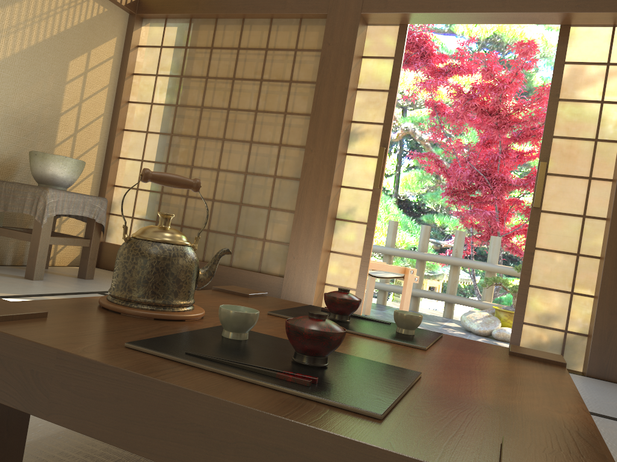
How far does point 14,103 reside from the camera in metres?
3.77

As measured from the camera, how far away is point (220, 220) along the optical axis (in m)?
4.29

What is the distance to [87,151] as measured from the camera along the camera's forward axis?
14.6ft

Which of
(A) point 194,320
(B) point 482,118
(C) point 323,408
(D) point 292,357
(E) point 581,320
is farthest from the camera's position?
(B) point 482,118

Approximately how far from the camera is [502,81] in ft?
19.1

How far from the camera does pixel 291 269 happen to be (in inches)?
155

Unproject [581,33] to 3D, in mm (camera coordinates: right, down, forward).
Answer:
(1798, -1301, 3523)

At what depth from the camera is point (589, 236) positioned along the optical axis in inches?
135

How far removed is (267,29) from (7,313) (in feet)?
12.5

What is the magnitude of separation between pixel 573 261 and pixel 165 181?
10.1ft

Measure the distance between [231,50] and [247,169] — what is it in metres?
1.01

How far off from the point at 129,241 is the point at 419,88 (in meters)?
6.63

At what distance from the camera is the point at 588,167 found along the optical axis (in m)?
3.45

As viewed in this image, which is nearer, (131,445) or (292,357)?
(131,445)

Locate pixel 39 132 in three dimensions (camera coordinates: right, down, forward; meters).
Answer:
(-2.01, -0.74, 4.00)

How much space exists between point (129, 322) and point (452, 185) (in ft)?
19.8

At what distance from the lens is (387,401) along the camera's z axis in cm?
72

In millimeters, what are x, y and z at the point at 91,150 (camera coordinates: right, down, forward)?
(-1824, -676, 4488)

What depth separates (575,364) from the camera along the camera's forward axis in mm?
3400

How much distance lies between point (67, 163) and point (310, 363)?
3242 mm

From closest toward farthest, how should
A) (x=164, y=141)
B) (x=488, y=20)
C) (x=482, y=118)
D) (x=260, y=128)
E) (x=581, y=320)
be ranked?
1. (x=581, y=320)
2. (x=488, y=20)
3. (x=260, y=128)
4. (x=164, y=141)
5. (x=482, y=118)

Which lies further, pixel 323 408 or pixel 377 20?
pixel 377 20

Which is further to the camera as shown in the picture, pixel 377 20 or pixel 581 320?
pixel 377 20
